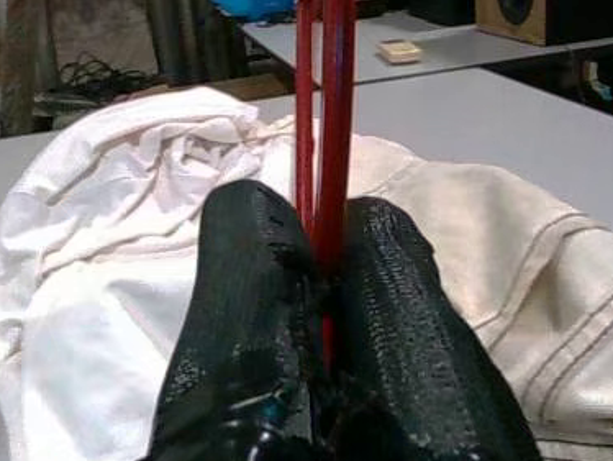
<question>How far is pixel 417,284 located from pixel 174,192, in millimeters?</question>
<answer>345 mm</answer>
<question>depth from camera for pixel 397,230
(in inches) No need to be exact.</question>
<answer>3 in</answer>
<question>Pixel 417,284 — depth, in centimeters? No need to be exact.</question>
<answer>7 cm</answer>
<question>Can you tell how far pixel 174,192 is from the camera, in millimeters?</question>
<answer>404 mm</answer>
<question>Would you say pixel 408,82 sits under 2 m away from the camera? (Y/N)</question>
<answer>Y</answer>
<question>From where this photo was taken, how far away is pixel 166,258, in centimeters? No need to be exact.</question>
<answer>32 cm</answer>
